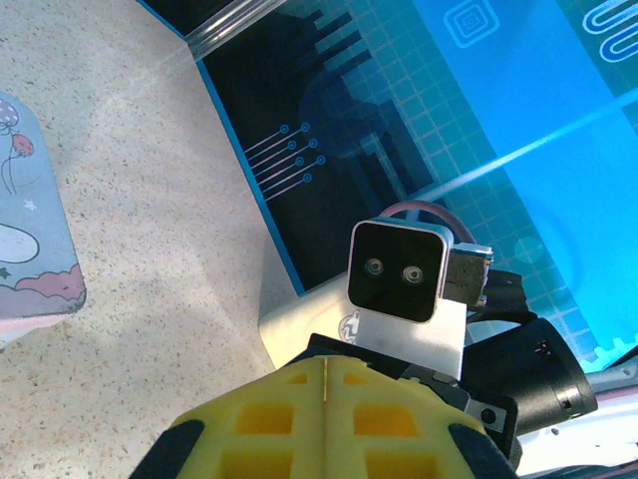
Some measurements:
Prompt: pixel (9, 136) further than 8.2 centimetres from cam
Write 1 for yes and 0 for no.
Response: 1

